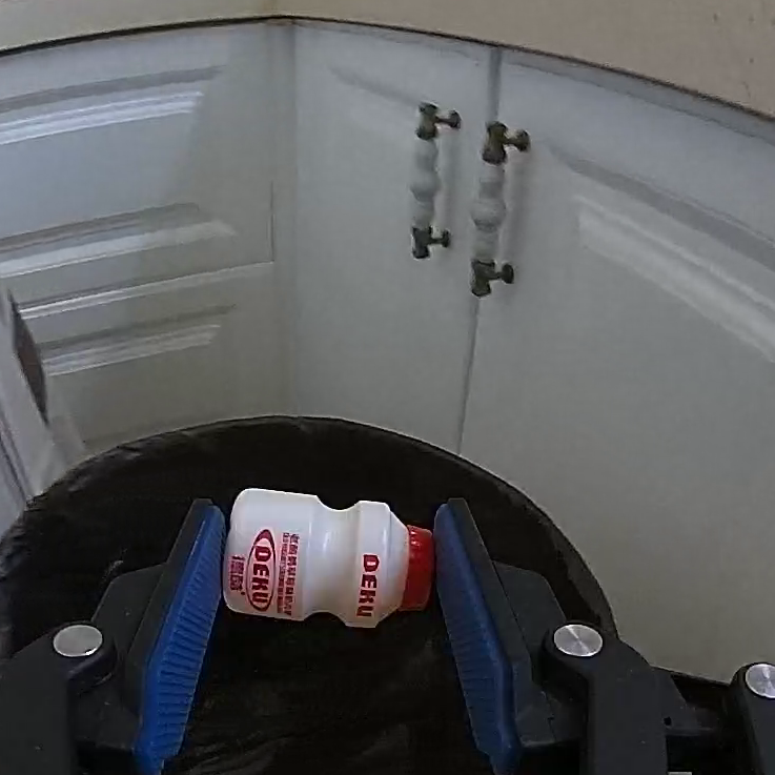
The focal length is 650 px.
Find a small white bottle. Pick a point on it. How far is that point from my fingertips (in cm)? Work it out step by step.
Where the fingertips would meet: pixel (337, 536), depth ≈ 12.9 cm
Small white bottle: pixel (297, 559), depth ≈ 11.3 cm
Forward = object depth - fingertip depth = 11.3 - 12.9 = -1.6 cm
Right of the fingertips ≈ -0.7 cm
Down from the fingertips ≈ 0.0 cm
Straight-line distance = √(forward² + right² + down²) = √((-1.6)² + (-0.7)² + 0.0²) = 1.7 cm
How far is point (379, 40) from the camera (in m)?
0.515
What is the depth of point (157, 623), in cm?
8.1
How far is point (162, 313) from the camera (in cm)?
82.7
